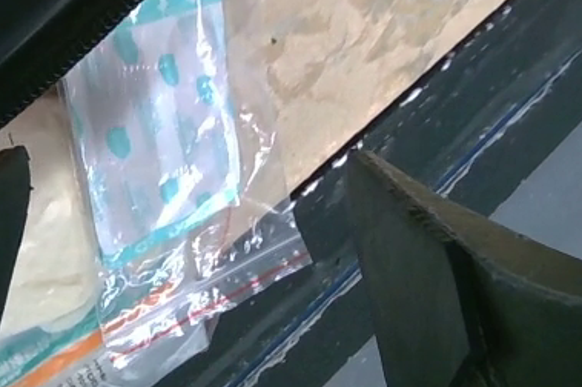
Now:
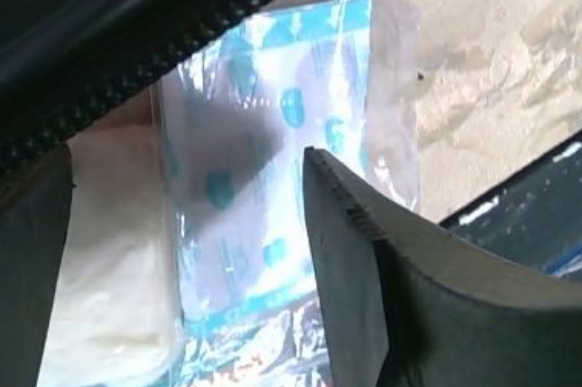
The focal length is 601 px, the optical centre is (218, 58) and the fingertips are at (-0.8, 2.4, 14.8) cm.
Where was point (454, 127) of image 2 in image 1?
[311, 82]
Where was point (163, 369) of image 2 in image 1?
[89, 306]
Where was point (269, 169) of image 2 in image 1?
[156, 121]
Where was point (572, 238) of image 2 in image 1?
[434, 173]
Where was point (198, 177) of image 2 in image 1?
[100, 133]
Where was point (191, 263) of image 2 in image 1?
[102, 205]
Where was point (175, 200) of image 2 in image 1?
[83, 154]
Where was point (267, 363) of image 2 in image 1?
[175, 285]
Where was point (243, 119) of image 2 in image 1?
[130, 81]
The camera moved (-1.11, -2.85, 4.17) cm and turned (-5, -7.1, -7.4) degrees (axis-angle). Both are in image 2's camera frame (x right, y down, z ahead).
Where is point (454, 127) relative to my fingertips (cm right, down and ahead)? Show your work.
Match in image 1: (311, 82)
Lens distortion: small
Without the rotation = (311, 82) rotated by (5, 7.1, 7.4) degrees = (388, 47)
Disparity in y = 47 - 127 = -80 px
Pixels from centre = 47 - 58 = -11 px
Depth = (focal length · move down - pixels from centre · move ahead) / disparity = (601 · (-2.85) - (-11) · 4.17) / (-80) = (-1712.85 - (-45.87)) / (-80) = -1666.98 / (-80) = 20.8 cm
Right of the camera = (x - centre x) · depth / focal length = (454 - 218) · 20.8 / 601 = 8.2 cm
Down from the camera = (y - centre y) · depth / focal length = (127 - 58) · 20.8 / 601 = 2.4 cm
From the fingertips = (right, down, depth) - fingertips = (8.2, 2.4, 20.8) - (-0.8, 2.4, 14.8) = (9.0, 0.0, 6.0) cm
Would the fingertips close on that exact spot? no
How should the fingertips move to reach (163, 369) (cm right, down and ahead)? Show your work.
Match in image 1: (89, 306)
Lens distortion: small
Without the rotation = (89, 306) rotated by (5, 7.1, 7.4) degrees = (142, 229)
Disparity in y = 229 - 369 = -140 px
Pixels from centre = 229 - 58 = 171 px
Depth = (focal length · move down - pixels from centre · move ahead) / disparity = (601 · (-2.85) - 171 · 4.17) / (-140) = (-1712.85 - 713.07) / (-140) = -2425.92 / (-140) = 17.3 cm
Right of the camera = (x - centre x) · depth / focal length = (163 - 218) · 17.3 / 601 = -1.6 cm
Down from the camera = (y - centre y) · depth / focal length = (369 - 58) · 17.3 / 601 = 9.0 cm
From the fingertips = (right, down, depth) - fingertips = (-1.6, 9.0, 17.3) - (-0.8, 2.4, 14.8) = (-0.8, 6.6, 2.5) cm
Would the fingertips close on that exact spot? no
